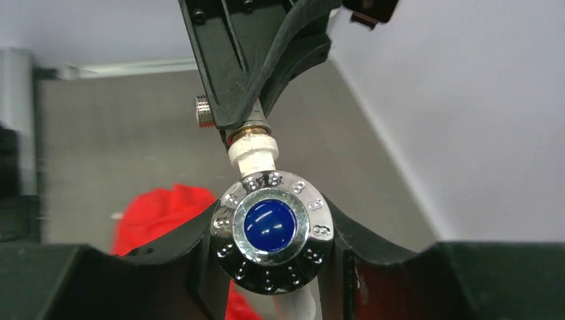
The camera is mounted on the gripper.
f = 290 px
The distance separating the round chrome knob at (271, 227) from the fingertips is 5.2cm.
